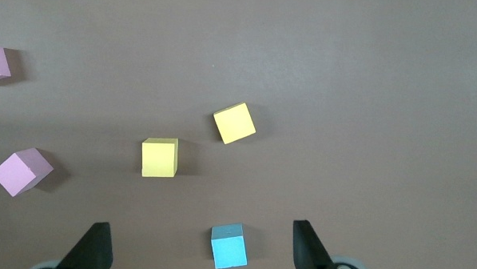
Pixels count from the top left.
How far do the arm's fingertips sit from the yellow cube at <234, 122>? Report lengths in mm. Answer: 403 millimetres
